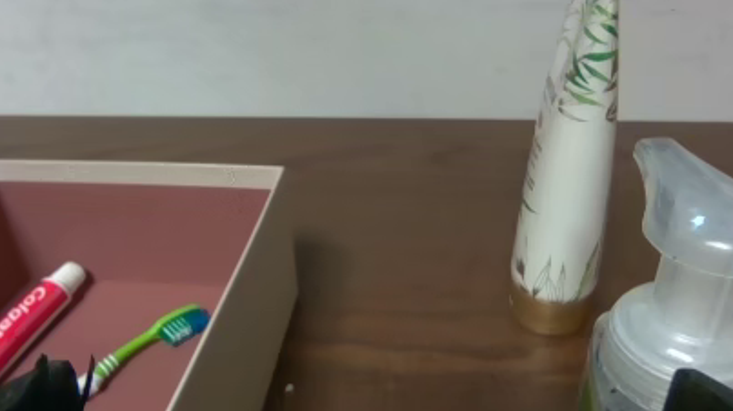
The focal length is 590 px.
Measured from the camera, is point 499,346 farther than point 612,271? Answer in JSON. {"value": false}
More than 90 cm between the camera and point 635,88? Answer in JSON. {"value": false}
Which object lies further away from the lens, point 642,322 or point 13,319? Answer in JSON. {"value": "point 13,319"}
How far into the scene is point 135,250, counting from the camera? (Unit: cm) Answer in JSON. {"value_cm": 37.4}
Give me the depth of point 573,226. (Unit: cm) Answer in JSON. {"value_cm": 30.2}
